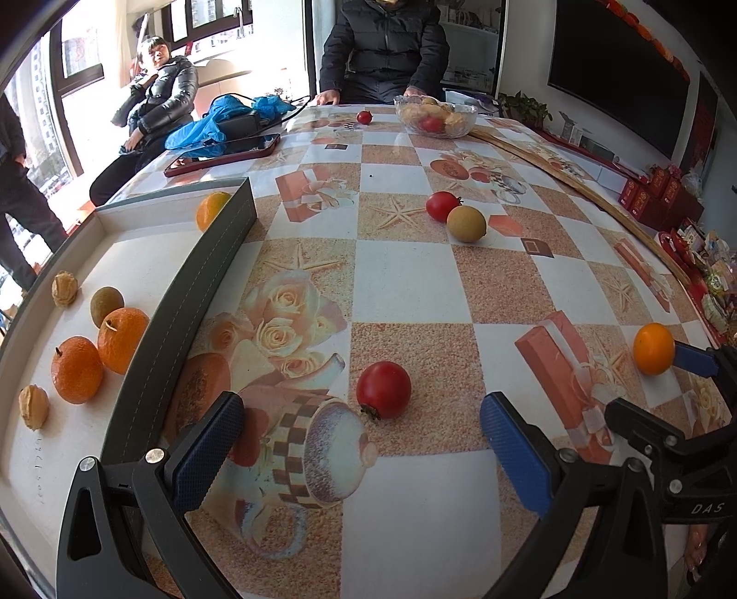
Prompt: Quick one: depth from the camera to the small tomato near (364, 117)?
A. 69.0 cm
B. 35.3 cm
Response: B

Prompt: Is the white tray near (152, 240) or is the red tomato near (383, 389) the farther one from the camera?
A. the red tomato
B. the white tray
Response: B

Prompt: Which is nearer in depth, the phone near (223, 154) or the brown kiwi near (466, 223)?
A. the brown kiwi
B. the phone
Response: A

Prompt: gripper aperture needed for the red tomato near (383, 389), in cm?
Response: 2.2 cm

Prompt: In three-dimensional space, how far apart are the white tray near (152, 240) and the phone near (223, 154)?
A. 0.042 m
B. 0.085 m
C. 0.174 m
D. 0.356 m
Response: C

